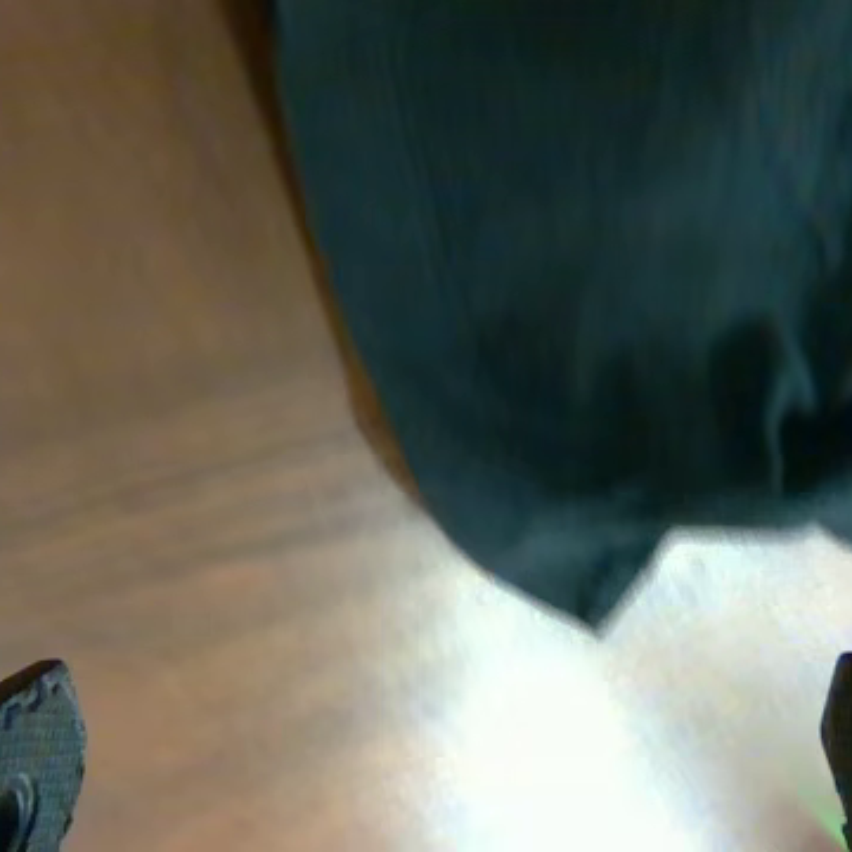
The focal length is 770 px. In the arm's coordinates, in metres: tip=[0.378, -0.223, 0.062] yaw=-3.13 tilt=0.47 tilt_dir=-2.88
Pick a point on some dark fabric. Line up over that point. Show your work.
Dark fabric: pixel (770, 249)
Where the gripper would land: (300, 486)
Gap right in the picture ≈ 0.116 m
Gap up in the picture ≈ 0.043 m
Picture right, in the arm's axes = (cos(yaw), sin(yaw)) = (cos(-3.13), sin(-3.13)) = (-1.000, -0.012)
Picture up, in the arm's axes = (-sin(yaw), cos(yaw)) = (0.012, -1.000)
Move = gap right · picture right + gap up · picture up = 0.116 · (-1.000, -0.012) + 0.043 · (0.012, -1.000) = (-0.115, -0.044) m
Target = tip + move = (0.378, -0.223) + (-0.115, -0.044) = (0.263, -0.267) m
Length of the move = √((-0.115)² + (-0.044)²) = 0.123 m
Lined up already (within 0.02 m)? 0.123 ≥ 0.02, so no
